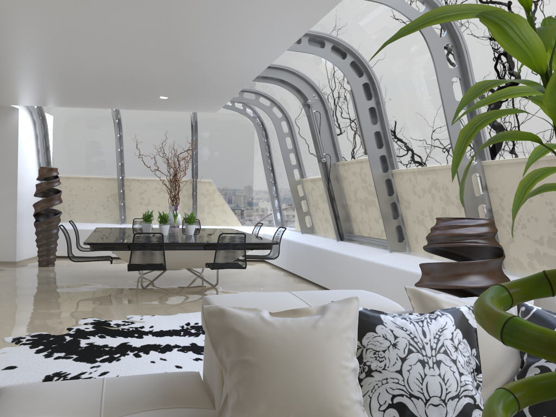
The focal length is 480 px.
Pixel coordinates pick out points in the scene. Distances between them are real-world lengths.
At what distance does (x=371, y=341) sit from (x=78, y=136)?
31.3ft

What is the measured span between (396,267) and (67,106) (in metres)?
6.48

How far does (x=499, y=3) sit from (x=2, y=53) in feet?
16.8

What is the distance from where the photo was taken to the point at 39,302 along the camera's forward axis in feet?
19.3

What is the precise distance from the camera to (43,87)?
709 centimetres

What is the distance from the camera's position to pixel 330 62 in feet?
18.5

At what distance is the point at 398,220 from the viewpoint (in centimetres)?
594

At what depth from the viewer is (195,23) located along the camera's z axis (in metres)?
4.34

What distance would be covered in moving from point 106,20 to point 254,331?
12.1ft

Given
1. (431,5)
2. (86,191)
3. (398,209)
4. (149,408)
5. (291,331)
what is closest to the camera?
(291,331)

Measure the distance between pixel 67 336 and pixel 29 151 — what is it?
243 inches

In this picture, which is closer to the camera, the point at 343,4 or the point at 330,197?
the point at 343,4

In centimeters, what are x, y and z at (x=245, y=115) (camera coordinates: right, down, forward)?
(-65, -184, 955)

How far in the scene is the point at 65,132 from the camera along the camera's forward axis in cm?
996

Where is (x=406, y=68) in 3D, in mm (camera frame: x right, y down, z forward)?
(1370, -1492, 5138)

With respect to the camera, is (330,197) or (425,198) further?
(330,197)

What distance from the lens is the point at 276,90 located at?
812 cm

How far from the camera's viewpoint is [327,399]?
1568 millimetres

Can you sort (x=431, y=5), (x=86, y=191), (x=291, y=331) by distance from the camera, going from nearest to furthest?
(x=291, y=331)
(x=431, y=5)
(x=86, y=191)

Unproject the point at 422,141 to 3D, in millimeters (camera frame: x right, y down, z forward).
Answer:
(1569, -730, 5242)

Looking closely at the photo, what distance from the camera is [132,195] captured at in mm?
10355

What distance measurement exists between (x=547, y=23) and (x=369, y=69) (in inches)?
218

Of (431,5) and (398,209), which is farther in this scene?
(398,209)
